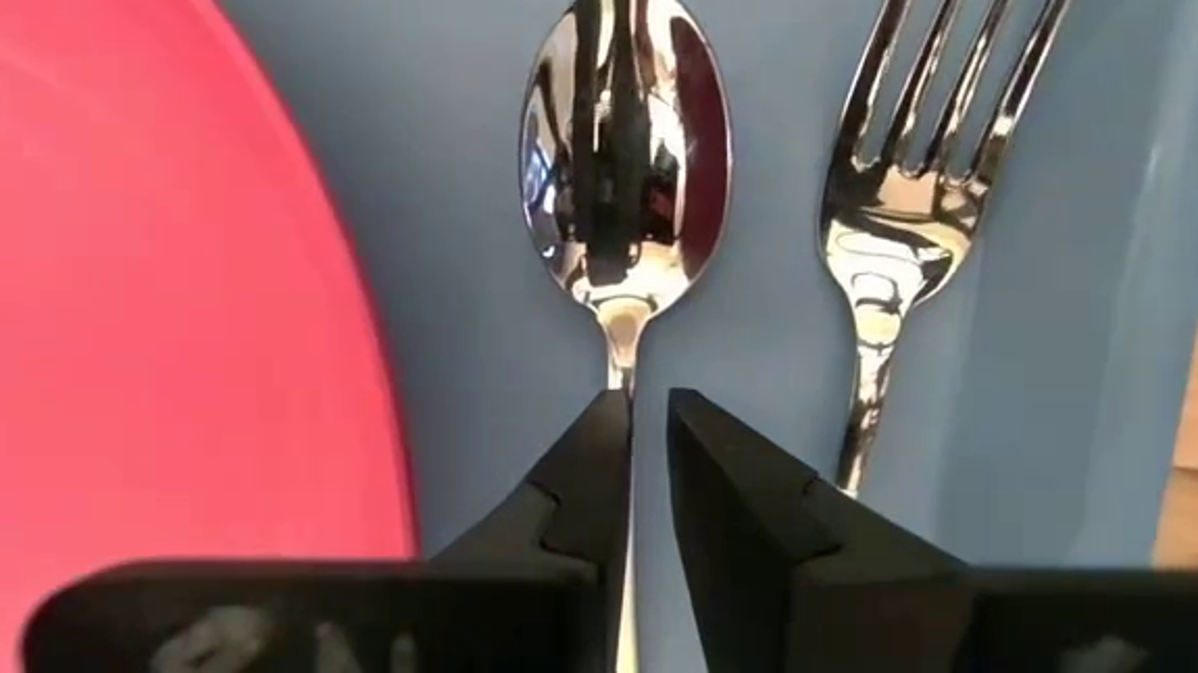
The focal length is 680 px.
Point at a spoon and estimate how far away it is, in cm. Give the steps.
Location: (619, 132)
Edge pixels: (521, 187), (728, 187)
Span in the image = 728 - 521 = 207 px
True span ≈ 3.3 cm
Depth = focal length · true span / span in the image = 680 · 3.3 / 207 = 10.8 cm
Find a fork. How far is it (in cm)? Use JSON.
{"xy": [899, 236], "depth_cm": 11.0}
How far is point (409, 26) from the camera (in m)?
0.124
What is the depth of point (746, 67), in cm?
11.4
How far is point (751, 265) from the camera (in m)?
0.119
